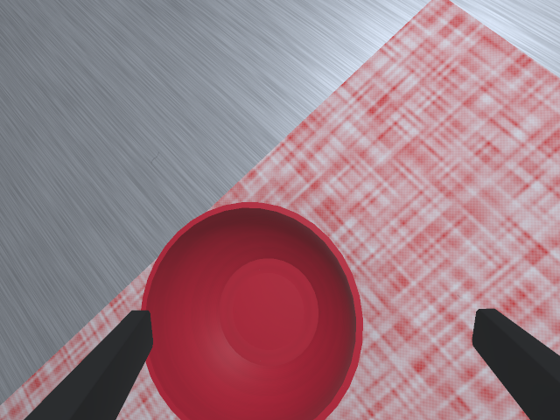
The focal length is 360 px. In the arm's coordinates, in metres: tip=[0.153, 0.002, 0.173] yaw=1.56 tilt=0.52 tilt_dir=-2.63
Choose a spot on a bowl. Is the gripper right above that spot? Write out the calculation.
Bowl: pixel (252, 318)
Where the gripper would land: (341, 306)
Offset right in the picture ~ -0.055 m
Offset up in the picture ~ -0.009 m
Picture right, in the arm's axes = (cos(yaw), sin(yaw)) = (cos(1.56), sin(1.56)) = (0.011, 1.000)
Picture up, in the arm's axes = (-sin(yaw), cos(yaw)) = (-1.000, 0.011)
Move = offset right * picture right + offset up * picture up = -0.055 * (0.011, 1.000) + (-0.009) * (-1.000, 0.011) = (0.008, -0.055) m
New position = tip + move = (0.153, 0.002) + (0.008, -0.055) = (0.161, -0.053) m
Length of the move = sqrt(0.008**2 + (-0.055)**2) = 0.056 m
Lined up (within 0.02 m)? 0.056 >= 0.02, so no
